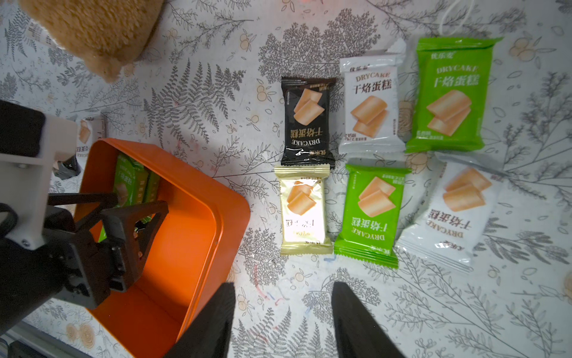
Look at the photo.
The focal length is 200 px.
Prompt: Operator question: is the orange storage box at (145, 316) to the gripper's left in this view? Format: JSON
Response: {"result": true}

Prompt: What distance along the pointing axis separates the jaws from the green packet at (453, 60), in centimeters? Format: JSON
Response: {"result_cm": 11.5}

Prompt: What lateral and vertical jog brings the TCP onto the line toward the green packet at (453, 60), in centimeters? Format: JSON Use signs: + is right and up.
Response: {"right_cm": 13.0, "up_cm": 9.5}

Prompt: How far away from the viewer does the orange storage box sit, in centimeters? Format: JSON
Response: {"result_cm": 25.2}

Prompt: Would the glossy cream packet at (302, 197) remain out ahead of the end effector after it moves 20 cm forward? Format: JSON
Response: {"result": false}

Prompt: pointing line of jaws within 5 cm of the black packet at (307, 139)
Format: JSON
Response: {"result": true}

